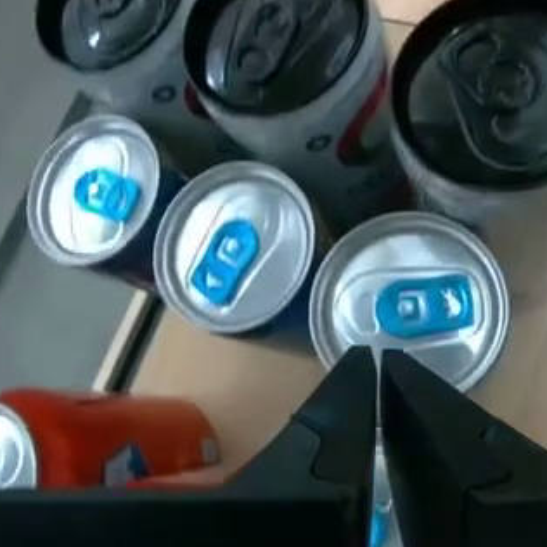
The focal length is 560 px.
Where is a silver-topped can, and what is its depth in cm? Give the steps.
Position in the image: (411, 295)
Endpoints: (315, 280), (508, 312)
Size in the image = sqrt((508 - 315)^2 + (312 - 280)^2) = 196 px
Actual size ≈ 5.1 cm
Depth = focal length * actual size / size in the image = 560 * 5.1 / 196 = 14.6 cm
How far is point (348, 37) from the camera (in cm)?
14.6
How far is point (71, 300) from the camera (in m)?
1.42
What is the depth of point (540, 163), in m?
0.12
